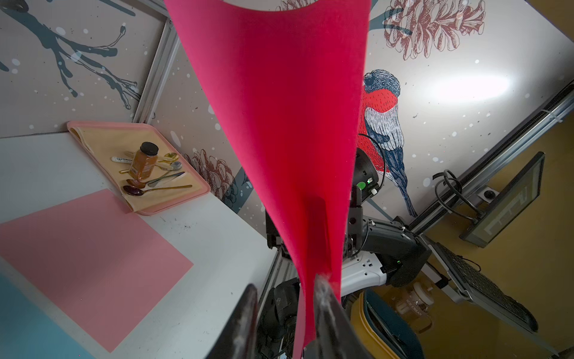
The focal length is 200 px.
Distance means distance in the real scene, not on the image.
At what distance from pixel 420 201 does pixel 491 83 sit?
35.0 centimetres

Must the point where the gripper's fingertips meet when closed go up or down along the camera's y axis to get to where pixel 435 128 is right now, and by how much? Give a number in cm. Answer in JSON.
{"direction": "up", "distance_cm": 18.0}

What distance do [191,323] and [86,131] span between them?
1.931 feet

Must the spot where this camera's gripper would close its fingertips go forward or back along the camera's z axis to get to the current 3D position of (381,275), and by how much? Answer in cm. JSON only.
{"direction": "forward", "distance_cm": 32.4}

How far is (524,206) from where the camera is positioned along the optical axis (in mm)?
603

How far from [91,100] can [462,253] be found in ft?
4.281

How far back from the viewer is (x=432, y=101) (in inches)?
22.78

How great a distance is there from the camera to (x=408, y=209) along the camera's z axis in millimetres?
678

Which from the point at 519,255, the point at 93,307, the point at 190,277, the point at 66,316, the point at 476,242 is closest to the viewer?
the point at 66,316

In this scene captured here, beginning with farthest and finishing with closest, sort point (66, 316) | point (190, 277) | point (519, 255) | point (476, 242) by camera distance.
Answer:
point (519, 255) > point (476, 242) > point (190, 277) > point (66, 316)

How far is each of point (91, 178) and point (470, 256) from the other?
46.07 inches

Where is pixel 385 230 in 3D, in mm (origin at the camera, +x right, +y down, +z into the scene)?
(188, 97, 381)

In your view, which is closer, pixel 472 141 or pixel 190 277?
pixel 190 277

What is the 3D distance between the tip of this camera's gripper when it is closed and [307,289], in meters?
0.021

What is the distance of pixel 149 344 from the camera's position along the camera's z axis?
0.367 m

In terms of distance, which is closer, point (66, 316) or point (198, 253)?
point (66, 316)

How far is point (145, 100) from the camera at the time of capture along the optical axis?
2.522 ft

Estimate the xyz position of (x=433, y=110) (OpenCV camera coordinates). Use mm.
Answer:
(428, -176, 585)

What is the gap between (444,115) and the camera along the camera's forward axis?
0.581 m

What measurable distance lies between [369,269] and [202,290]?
1.286 ft

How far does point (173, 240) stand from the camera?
0.537 metres

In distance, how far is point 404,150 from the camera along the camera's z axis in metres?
0.632

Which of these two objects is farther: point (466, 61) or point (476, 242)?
point (476, 242)

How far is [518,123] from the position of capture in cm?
54.5

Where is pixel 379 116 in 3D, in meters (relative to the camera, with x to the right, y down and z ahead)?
(0.289, -0.169, 0.622)

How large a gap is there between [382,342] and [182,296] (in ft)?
1.930

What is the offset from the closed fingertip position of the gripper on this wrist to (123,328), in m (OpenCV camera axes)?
(-0.291, 0.206, 0.266)
